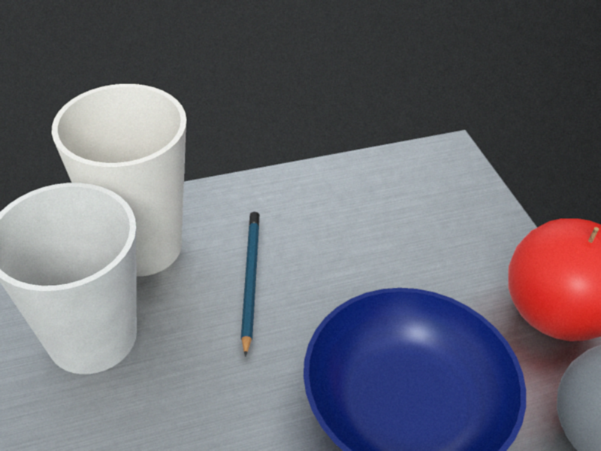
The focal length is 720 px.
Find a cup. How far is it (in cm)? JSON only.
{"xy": [128, 137], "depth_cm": 45.3}
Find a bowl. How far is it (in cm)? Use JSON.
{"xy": [413, 376], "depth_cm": 41.6}
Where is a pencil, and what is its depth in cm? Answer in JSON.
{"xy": [250, 282], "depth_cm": 45.6}
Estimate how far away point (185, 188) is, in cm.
52.3
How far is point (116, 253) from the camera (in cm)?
41.1
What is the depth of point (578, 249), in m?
0.404
